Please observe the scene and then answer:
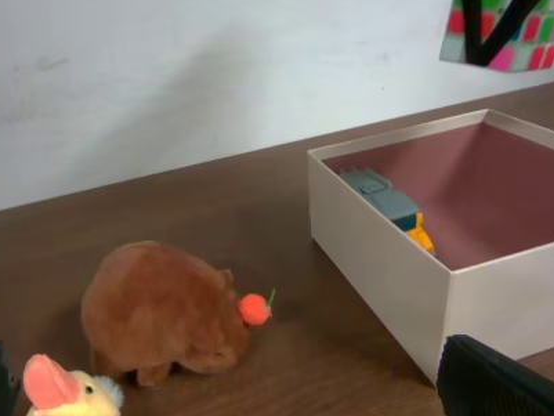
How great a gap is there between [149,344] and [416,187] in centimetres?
30.4

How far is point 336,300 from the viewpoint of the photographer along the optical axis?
0.370 metres

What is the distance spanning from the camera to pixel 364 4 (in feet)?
2.026

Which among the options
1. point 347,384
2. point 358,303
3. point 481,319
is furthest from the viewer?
point 358,303

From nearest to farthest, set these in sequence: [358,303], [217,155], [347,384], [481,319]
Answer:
[481,319]
[347,384]
[358,303]
[217,155]

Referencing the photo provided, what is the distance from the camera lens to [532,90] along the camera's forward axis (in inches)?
30.15

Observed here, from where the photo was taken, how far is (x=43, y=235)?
490 mm

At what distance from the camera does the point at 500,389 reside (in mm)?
79

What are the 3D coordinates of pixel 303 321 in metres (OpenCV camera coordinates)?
(0.019, 0.088, 0.352)

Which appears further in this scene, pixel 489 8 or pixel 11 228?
pixel 11 228

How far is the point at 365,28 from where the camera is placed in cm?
63.4

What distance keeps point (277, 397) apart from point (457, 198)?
0.289 metres

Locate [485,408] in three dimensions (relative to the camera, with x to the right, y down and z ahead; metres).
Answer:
(0.037, 0.036, 0.084)

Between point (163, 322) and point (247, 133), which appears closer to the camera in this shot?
point (163, 322)

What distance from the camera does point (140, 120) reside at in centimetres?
57.2

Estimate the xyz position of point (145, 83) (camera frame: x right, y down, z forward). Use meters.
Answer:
(-0.168, -0.158, 0.555)

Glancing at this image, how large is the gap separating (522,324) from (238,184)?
0.352 meters

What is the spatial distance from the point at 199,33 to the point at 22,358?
16.37 inches

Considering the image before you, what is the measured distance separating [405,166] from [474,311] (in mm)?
200

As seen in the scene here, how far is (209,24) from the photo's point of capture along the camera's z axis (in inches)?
21.78

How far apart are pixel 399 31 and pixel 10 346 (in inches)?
24.33

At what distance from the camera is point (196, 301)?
28.3cm
